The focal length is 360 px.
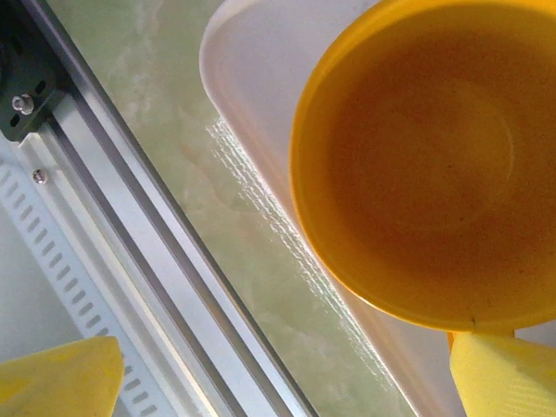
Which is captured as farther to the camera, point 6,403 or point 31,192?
point 31,192

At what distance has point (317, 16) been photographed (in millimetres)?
178

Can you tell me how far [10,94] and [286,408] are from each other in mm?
283

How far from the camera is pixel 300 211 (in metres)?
0.095

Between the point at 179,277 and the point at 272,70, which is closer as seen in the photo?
the point at 272,70

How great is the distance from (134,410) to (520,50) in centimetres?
30.9

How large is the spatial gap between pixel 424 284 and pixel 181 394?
20.4cm

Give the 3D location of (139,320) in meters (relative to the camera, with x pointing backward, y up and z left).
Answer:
(-0.250, -0.078, 0.096)

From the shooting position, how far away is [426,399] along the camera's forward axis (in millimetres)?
185

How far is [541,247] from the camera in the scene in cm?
10.5

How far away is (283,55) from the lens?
18.7 centimetres

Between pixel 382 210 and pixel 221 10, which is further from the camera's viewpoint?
pixel 221 10

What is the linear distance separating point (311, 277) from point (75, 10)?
0.230 m

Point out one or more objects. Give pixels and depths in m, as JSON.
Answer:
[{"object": "metal rail", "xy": [120, 226], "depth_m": 0.248}, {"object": "yellow cup", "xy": [444, 161], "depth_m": 0.155}]

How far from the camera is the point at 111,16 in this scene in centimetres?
22.6

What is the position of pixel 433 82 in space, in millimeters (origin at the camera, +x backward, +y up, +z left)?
(-146, 52, -63)

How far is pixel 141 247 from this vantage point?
243mm

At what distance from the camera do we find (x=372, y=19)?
0.267 feet
